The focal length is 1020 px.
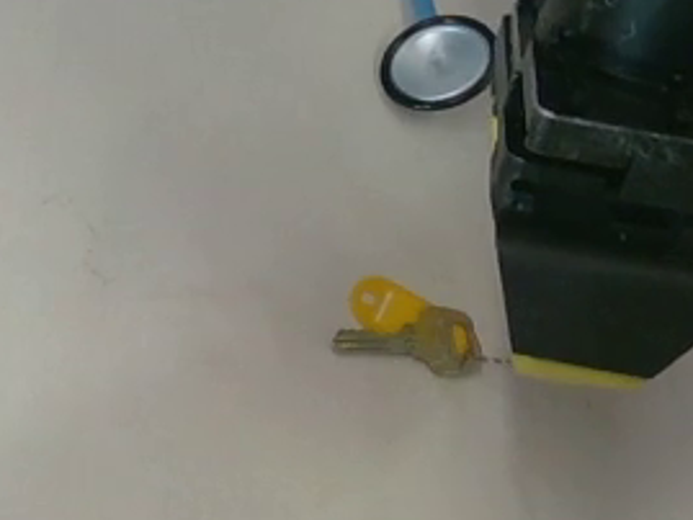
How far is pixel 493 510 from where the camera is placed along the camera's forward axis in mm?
320

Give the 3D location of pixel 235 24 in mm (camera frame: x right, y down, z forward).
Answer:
(-44, -91, 399)

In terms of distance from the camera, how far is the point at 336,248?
35.5 cm

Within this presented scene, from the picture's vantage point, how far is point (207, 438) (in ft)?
0.970

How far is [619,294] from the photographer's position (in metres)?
0.248

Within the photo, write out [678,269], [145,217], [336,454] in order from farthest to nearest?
[145,217], [336,454], [678,269]

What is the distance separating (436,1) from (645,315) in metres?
0.238

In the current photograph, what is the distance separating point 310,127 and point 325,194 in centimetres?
3.1

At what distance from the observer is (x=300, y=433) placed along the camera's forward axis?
0.309m

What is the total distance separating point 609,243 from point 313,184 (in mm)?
146

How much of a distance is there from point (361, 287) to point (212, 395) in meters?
0.069

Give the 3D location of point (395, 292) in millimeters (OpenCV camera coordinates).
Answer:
(16, 11, 345)

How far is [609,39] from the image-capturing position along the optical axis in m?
0.233

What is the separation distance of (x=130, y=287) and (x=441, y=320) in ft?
0.340

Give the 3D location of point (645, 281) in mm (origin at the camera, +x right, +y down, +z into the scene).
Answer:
(68, 5, 245)

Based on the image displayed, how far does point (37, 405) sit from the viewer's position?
28.1 cm

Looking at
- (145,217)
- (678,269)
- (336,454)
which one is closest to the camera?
(678,269)

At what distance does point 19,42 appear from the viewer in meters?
0.354

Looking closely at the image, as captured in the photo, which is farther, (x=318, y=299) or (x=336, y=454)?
(x=318, y=299)

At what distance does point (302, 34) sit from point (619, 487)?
207 millimetres

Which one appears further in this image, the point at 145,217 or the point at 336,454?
the point at 145,217

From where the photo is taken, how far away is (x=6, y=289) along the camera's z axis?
29.8 cm
